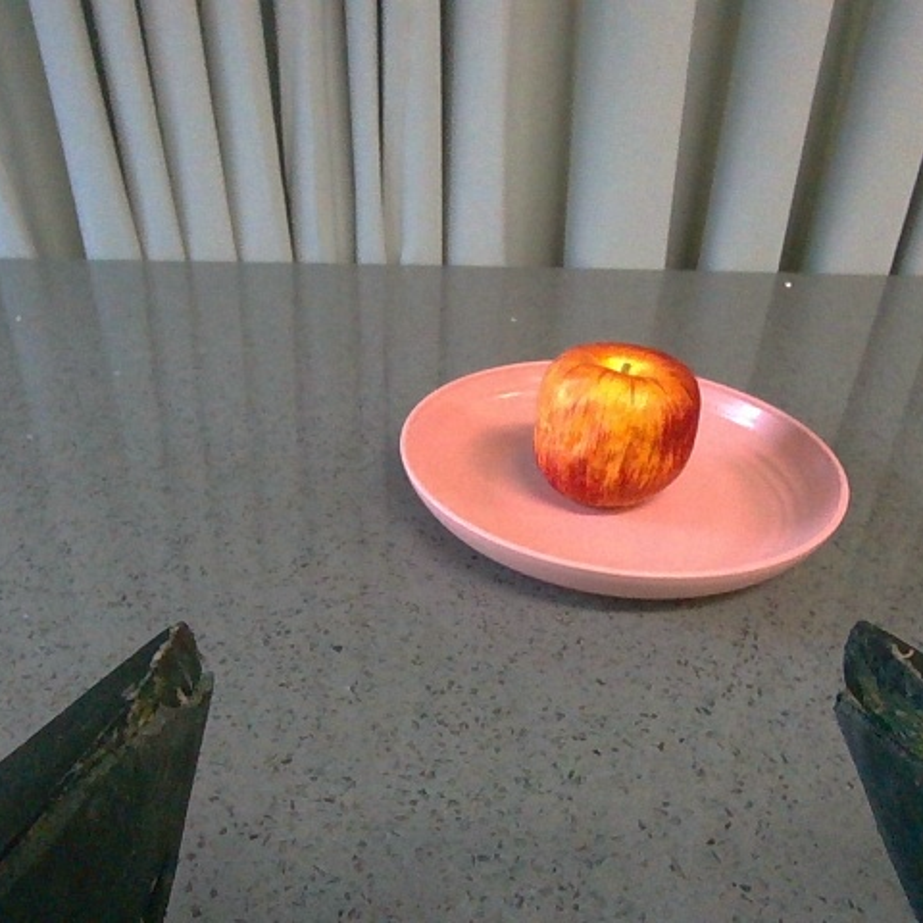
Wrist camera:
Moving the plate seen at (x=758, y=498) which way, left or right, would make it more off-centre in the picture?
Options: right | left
right
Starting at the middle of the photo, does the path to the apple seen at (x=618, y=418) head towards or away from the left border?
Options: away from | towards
away from
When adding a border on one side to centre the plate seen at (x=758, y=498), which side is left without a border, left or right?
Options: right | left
left
